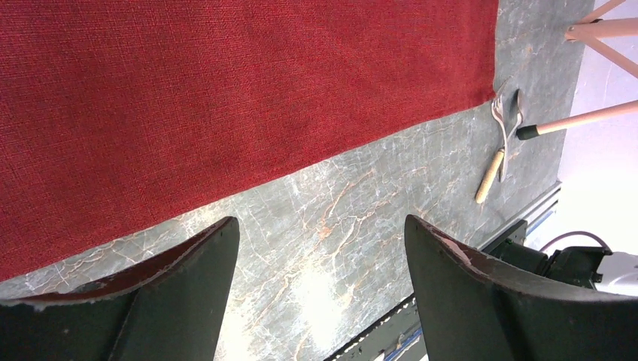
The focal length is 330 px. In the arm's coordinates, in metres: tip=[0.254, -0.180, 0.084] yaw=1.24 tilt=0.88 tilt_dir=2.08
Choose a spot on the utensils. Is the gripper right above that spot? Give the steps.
Utensils: at (502, 128)
Going straight down, the gripper lands at: (246, 187)
Offset right in the picture ≈ 0.364 m
Offset up in the picture ≈ 0.011 m
Picture right, in the arm's axes = (cos(yaw), sin(yaw)) = (cos(1.24), sin(1.24)) = (0.325, 0.946)
Picture up, in the arm's axes = (-sin(yaw), cos(yaw)) = (-0.946, 0.325)
Move = offset right × picture right + offset up × picture up = 0.364 × (0.325, 0.946) + 0.011 × (-0.946, 0.325) = (0.108, 0.348) m
Target = tip + move = (0.254, -0.180) + (0.108, 0.348) = (0.362, 0.168) m
Distance to move = √(0.108² + 0.348²) = 0.364 m
Lined up (within 0.02 m)? 0.364 ≥ 0.02, so no
